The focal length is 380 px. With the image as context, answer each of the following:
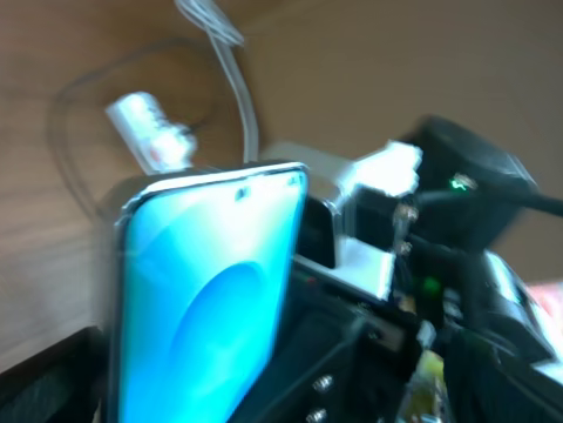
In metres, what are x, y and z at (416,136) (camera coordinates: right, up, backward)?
(0.071, 0.039, -0.198)

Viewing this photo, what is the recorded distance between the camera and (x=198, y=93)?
723mm

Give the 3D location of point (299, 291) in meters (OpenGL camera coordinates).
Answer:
(0.008, -0.034, -0.162)

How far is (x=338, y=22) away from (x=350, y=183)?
2.671ft

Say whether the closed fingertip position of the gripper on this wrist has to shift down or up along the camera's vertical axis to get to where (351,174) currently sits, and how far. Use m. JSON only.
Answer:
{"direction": "up", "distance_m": 0.047}

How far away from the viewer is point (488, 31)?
0.720 m

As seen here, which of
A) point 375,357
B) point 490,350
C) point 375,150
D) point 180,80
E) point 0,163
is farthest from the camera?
point 375,150

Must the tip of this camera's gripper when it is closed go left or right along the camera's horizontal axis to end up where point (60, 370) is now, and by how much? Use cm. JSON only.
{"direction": "left", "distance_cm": 4.3}

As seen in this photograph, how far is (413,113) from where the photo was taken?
0.813 meters

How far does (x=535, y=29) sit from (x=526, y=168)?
256 millimetres

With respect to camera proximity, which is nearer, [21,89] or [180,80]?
[21,89]

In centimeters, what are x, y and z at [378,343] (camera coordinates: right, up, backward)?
(3.8, -5.2, -15.0)

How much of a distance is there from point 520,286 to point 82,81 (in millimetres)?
520

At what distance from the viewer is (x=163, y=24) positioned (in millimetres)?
683

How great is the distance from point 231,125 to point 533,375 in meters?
0.782

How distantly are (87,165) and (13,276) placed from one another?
6.18 inches

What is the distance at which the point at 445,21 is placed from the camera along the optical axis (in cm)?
74.3

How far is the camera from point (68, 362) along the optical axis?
7.8 centimetres

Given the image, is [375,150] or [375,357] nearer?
[375,357]

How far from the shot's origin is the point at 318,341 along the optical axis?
14.3 centimetres

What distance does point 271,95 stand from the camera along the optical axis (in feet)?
3.054

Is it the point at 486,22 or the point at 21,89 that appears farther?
the point at 486,22

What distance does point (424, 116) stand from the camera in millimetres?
802

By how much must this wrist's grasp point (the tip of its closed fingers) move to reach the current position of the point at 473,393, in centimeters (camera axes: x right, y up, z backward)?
(4.3, -0.6, 1.3)

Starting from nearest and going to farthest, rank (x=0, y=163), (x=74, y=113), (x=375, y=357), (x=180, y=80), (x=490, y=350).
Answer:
(x=490, y=350) → (x=375, y=357) → (x=0, y=163) → (x=74, y=113) → (x=180, y=80)

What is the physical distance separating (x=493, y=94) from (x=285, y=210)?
79.4 centimetres

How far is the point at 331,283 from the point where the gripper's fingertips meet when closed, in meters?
0.075
